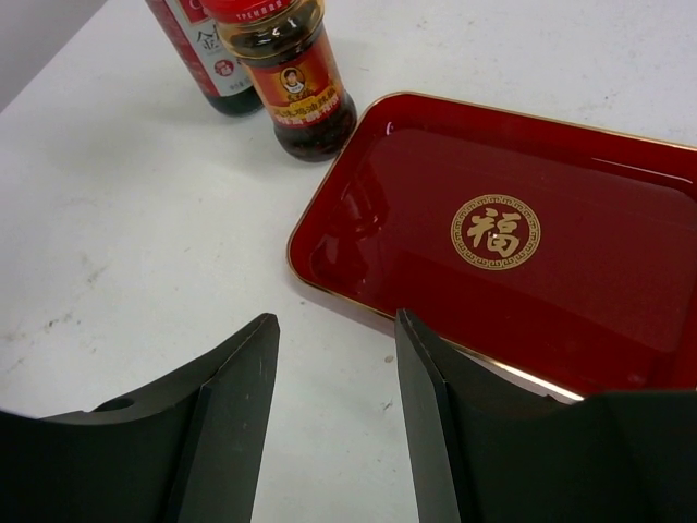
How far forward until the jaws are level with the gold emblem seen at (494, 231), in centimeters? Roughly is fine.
Along the tool axis, the gold emblem seen at (494, 231) sits beyond the tool tip by 11 cm.
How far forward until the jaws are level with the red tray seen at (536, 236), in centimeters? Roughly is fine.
Along the tool axis, the red tray seen at (536, 236) sits beyond the tool tip by 10 cm.
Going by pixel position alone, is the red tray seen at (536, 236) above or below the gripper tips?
The red tray seen at (536, 236) appears above the gripper tips in the picture.
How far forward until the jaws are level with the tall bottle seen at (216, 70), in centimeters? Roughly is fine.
Along the tool axis, the tall bottle seen at (216, 70) sits beyond the tool tip by 25 cm.
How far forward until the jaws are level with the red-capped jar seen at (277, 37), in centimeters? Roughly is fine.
Along the tool axis, the red-capped jar seen at (277, 37) sits beyond the tool tip by 17 cm.
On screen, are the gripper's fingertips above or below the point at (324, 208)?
In the photo, the gripper's fingertips are below the point at (324, 208).
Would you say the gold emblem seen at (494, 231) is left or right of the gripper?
To reach the gold emblem seen at (494, 231), the hand has to go right.
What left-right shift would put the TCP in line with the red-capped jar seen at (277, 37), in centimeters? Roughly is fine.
Taken left-right from the claw, the red-capped jar seen at (277, 37) is located 4 cm to the left.
